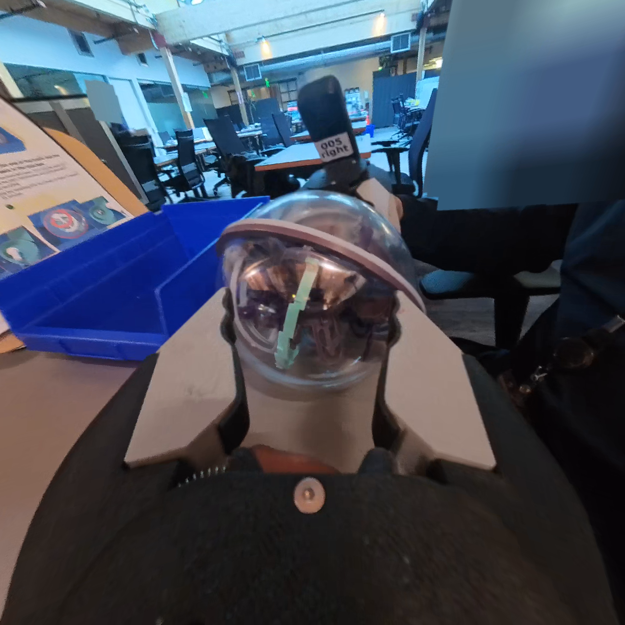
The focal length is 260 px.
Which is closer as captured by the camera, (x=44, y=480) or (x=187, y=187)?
(x=44, y=480)

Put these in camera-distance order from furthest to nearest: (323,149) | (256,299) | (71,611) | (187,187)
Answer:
(187,187)
(323,149)
(256,299)
(71,611)

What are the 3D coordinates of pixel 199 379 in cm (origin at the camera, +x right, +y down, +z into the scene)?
(-3.4, 2.0, 7.9)

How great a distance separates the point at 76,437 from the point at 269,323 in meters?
0.227

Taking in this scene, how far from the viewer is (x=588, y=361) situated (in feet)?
0.786

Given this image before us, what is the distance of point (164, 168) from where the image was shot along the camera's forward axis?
362.4cm

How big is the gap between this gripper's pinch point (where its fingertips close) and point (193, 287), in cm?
16.2

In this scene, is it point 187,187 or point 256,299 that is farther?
point 187,187

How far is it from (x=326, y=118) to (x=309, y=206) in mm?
179

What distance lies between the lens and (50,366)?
31.5 cm

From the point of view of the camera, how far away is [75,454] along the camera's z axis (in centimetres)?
6.0

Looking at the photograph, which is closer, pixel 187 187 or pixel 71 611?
pixel 71 611

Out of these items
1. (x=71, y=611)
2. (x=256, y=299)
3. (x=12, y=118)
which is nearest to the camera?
(x=71, y=611)

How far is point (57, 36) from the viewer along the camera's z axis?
4.911 m

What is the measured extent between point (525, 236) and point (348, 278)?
15.59 inches

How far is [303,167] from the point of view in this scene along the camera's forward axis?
174.0cm

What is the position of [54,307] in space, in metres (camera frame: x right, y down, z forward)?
(-0.311, -0.006, 0.316)

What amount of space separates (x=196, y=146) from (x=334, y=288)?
5705 millimetres

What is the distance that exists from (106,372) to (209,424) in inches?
12.16

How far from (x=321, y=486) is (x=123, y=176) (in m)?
1.130

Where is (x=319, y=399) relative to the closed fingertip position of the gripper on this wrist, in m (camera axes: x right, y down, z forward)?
(0.007, 0.092, 0.079)

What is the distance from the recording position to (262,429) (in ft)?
0.707

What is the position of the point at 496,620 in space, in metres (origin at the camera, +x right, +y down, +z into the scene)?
(0.026, 0.043, 0.037)

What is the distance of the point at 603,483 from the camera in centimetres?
20.9

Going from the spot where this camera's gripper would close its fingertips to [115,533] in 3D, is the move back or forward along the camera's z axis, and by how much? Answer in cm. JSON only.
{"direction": "back", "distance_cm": 10.4}

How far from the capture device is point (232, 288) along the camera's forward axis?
15.2 centimetres

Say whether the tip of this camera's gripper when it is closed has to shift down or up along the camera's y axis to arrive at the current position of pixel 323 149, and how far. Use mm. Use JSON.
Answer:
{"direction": "up", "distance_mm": 175}
